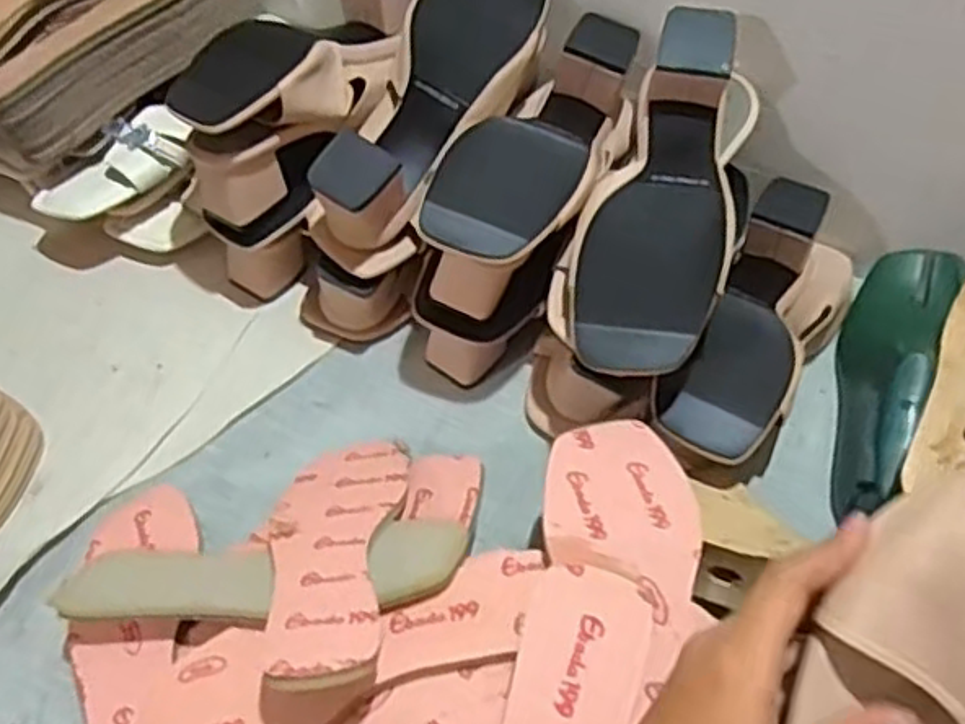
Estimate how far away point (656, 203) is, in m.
0.57
